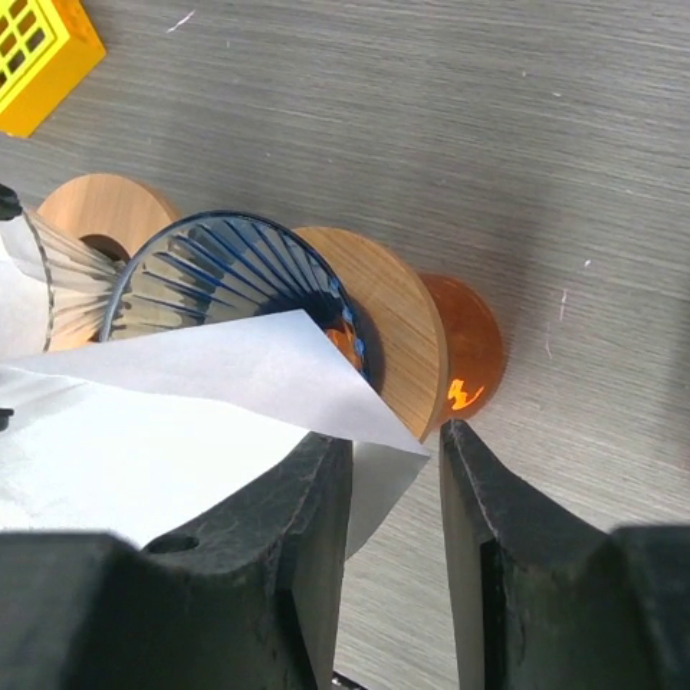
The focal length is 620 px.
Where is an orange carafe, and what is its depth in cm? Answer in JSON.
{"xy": [469, 350], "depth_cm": 33.9}
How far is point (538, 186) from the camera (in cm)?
33.6
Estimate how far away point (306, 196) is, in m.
0.39
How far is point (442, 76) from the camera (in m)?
0.35
